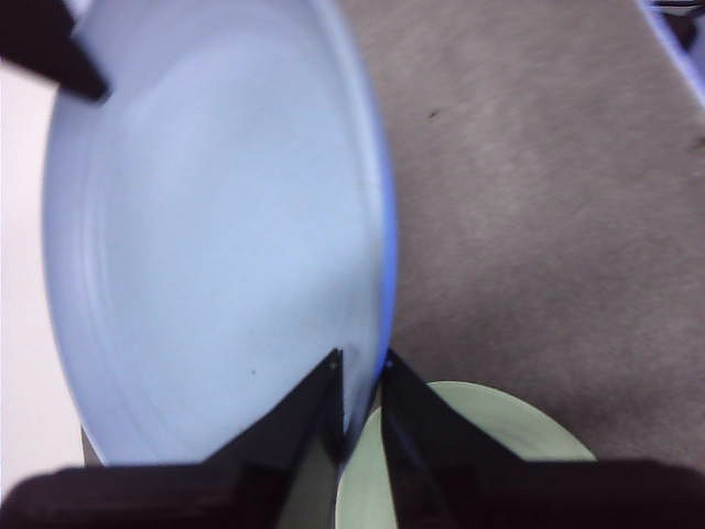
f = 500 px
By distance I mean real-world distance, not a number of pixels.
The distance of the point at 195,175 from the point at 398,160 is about 8.0 inches.
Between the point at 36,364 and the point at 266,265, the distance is 26.7 inches.
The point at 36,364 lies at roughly 27.0 inches from the camera.
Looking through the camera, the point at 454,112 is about 13.0 inches away.
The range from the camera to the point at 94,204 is 7.9 inches.
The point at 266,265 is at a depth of 6.4 inches.
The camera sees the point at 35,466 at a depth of 25.1 inches.
